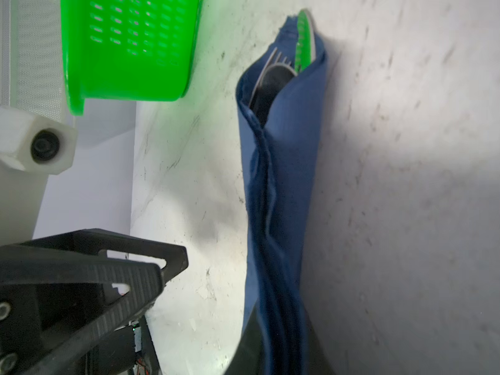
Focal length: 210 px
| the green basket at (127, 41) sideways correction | 12.4 centimetres to the left |
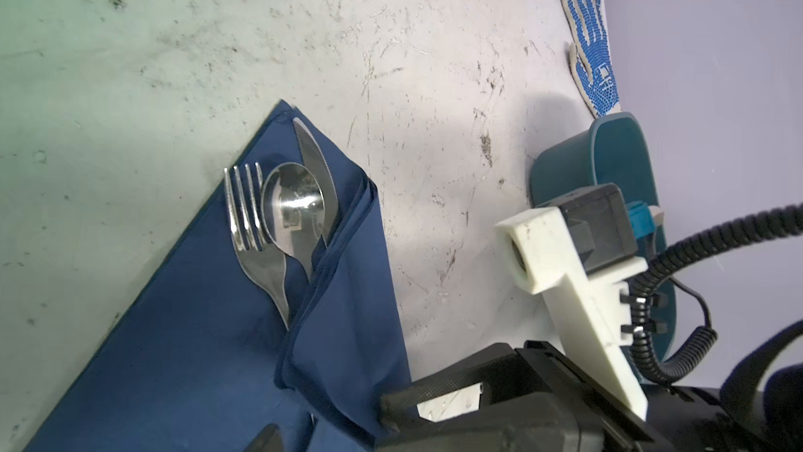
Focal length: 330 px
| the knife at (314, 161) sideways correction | 4.5 centimetres to the left |
